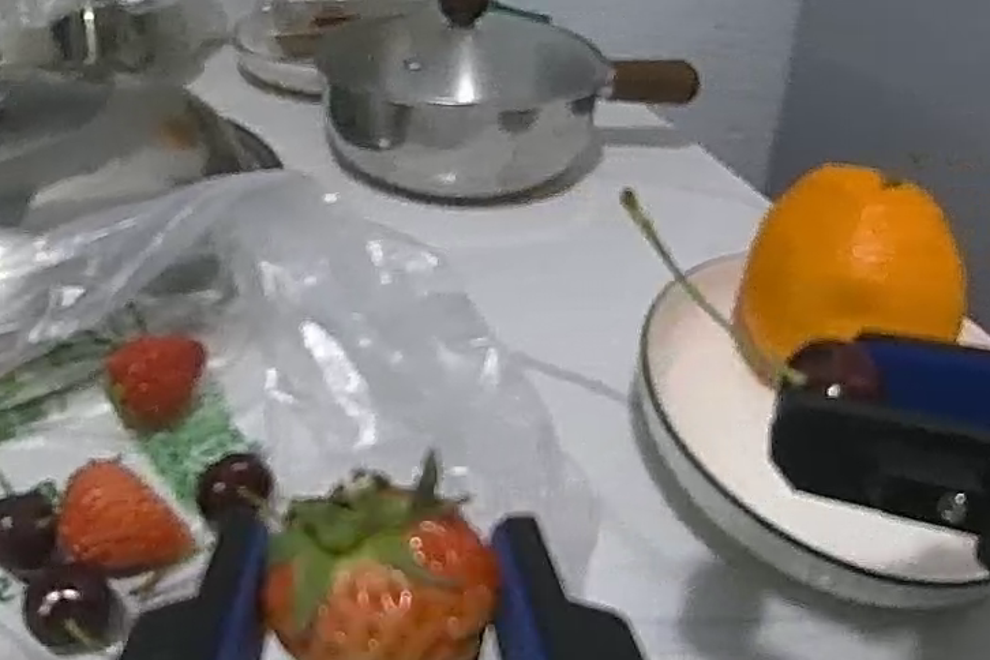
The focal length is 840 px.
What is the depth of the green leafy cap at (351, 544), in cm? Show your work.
Actual size: about 2.4 cm
Endpoints: (289, 567), (454, 506)
Size in pixels = sqrt((454 - 289)^2 + (567 - 506)^2) = 176 px
Depth = focal length * actual size / size in pixels = 840 * 2.4 / 176 = 11.5 cm
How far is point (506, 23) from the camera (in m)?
0.49
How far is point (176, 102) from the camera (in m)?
0.43
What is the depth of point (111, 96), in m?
0.41
